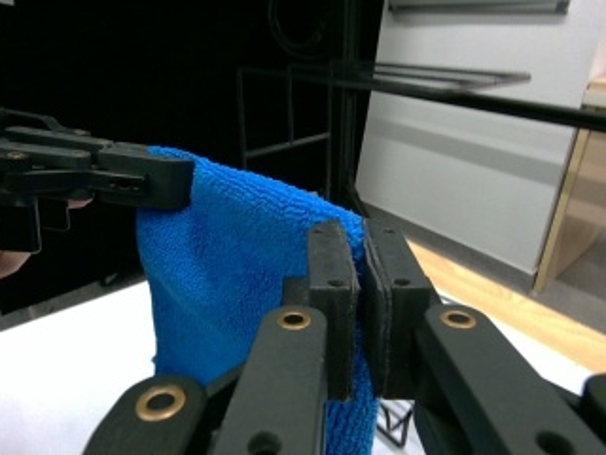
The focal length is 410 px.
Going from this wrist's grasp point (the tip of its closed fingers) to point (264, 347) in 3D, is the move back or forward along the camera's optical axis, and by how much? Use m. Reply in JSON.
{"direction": "back", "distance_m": 0.049}

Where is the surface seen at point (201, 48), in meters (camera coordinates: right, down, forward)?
(-0.320, -0.568, 1.308)

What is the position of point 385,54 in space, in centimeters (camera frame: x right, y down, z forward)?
(33.0, -69.1, 162.9)

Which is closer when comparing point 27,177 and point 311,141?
point 27,177

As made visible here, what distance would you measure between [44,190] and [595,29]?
4.557ft

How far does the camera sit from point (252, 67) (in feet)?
4.672

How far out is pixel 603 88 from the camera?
1.117 m

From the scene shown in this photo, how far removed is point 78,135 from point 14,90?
3.677ft

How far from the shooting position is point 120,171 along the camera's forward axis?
0.179 m

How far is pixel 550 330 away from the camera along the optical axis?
0.456m

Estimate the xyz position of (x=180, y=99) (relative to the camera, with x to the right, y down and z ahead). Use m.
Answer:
(-0.392, -0.412, 1.334)

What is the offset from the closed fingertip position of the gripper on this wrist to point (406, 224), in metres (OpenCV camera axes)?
(0.447, -0.019, 1.702)

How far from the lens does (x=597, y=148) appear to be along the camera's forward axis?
3.947 ft

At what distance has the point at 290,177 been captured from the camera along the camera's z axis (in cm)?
171.8

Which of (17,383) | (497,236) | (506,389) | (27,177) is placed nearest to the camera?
(506,389)

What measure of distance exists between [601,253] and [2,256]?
203.5 cm

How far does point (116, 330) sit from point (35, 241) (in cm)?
29.1

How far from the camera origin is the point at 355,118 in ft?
4.852

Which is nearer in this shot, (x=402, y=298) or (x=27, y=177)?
(x=402, y=298)

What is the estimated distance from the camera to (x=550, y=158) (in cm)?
127.8

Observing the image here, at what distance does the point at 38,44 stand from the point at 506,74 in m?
1.332

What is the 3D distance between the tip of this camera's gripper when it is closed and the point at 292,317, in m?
0.043

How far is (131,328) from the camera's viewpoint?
447 millimetres

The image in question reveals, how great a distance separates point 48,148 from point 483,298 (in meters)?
0.489

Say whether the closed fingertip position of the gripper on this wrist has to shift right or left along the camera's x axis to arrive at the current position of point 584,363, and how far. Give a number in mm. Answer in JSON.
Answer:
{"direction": "right", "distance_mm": 276}

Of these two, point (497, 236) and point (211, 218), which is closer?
point (211, 218)

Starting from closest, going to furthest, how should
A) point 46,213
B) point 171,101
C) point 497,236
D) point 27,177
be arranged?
point 27,177 → point 46,213 → point 171,101 → point 497,236
